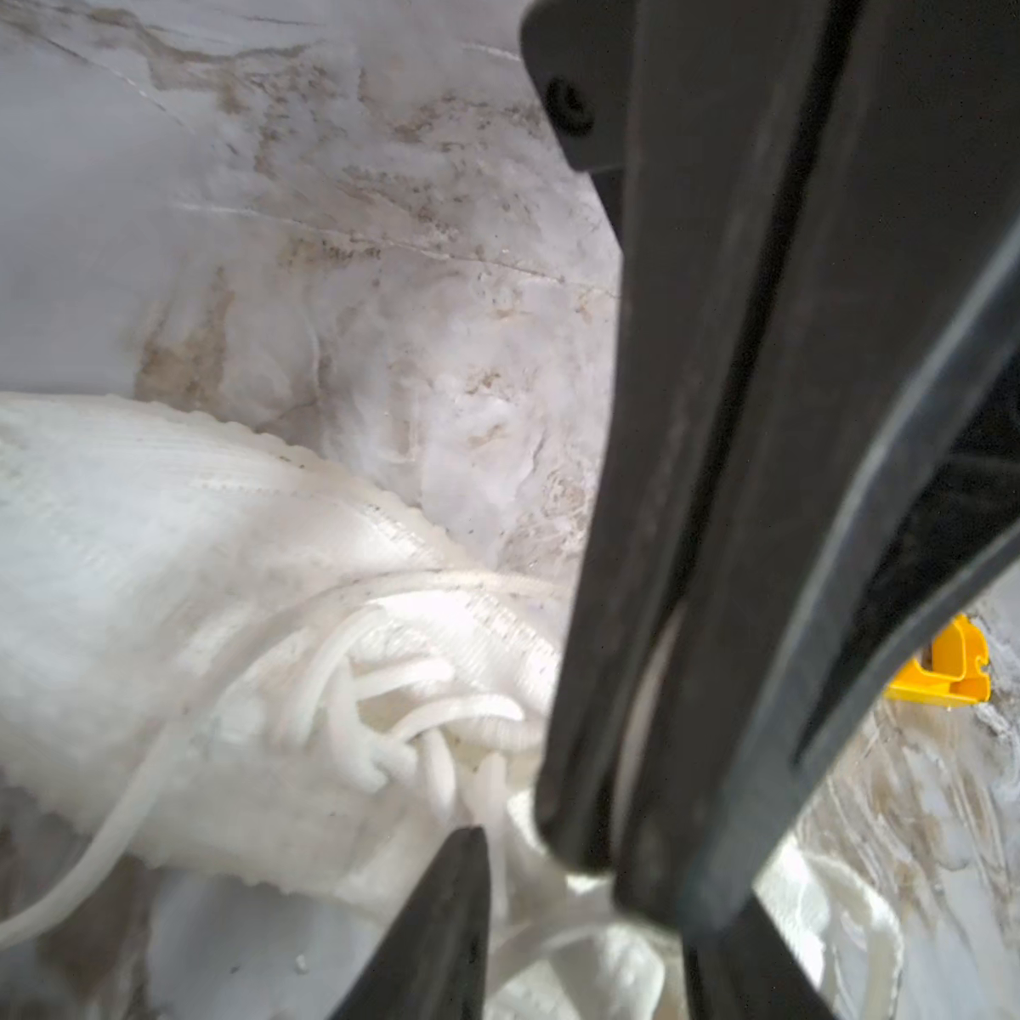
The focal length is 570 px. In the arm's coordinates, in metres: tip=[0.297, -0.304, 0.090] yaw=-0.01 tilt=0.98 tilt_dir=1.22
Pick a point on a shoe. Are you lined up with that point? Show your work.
Shoe: at (212, 643)
Going straight down, the gripper lands at: (556, 851)
Offset right in the image ≈ -0.063 m
Offset up in the image ≈ 0.033 m
Image right, in the arm's axes = (cos(yaw), sin(yaw)) = (cos(-0.01), sin(-0.01)) = (1.000, -0.010)
Image up, in the arm's axes = (-sin(yaw), cos(yaw)) = (0.010, 1.000)
Move = offset right × image right + offset up × image up = -0.063 × (1.000, -0.010) + 0.033 × (0.010, 1.000) = (-0.063, 0.034) m
Target = tip + move = (0.297, -0.304) + (-0.063, 0.034) = (0.234, -0.270) m
Distance to move = √((-0.063)² + 0.034²) = 0.072 m
Lined up (within 0.02 m)? 0.072 ≥ 0.02, so no
